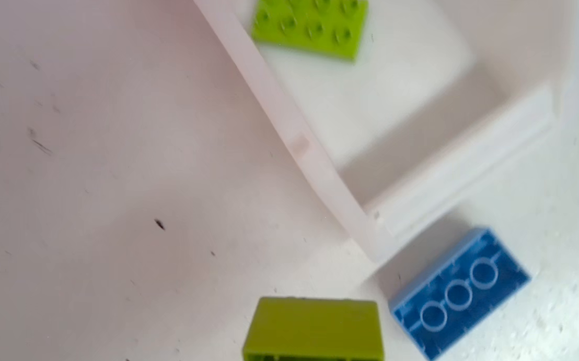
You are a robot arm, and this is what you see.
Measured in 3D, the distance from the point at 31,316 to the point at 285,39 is 23.7 cm.
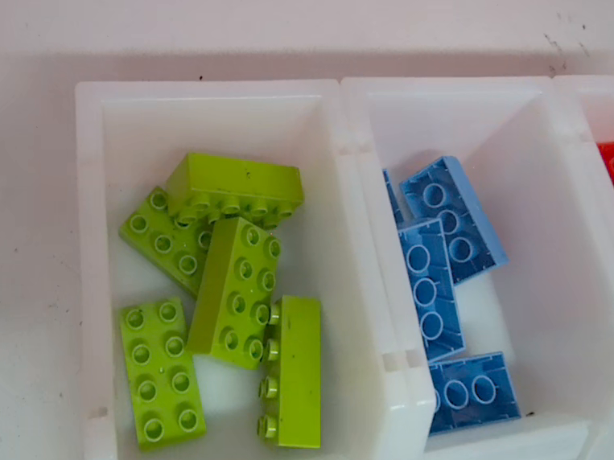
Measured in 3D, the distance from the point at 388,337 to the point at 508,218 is 13.6 cm.
